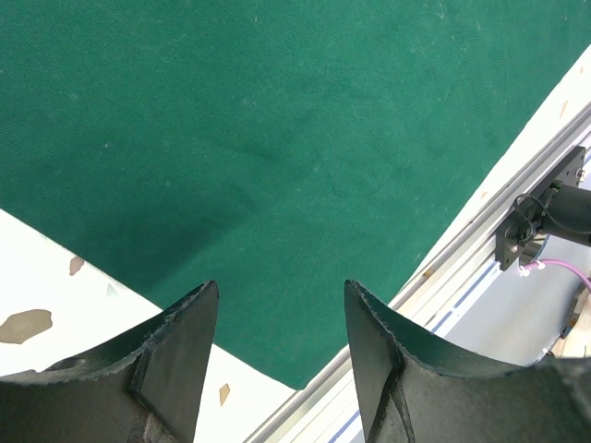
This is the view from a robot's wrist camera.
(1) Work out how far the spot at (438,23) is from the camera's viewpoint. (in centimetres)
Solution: 22.7 centimetres.
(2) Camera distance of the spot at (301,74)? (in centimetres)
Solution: 17.9 centimetres.
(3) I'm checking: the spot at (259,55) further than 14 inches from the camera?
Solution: No.
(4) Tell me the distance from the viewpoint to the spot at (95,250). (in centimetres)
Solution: 14.8 centimetres.
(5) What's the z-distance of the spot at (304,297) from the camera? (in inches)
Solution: 9.4 inches.
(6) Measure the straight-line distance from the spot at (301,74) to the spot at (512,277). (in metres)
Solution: 0.442 metres.
